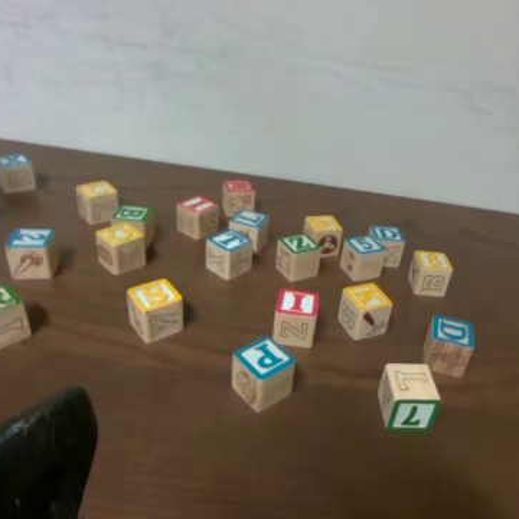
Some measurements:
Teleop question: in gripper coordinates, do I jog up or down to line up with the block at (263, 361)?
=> Down.
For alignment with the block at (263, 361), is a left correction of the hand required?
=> Yes.
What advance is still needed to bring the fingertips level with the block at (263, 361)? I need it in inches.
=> 6.6in.
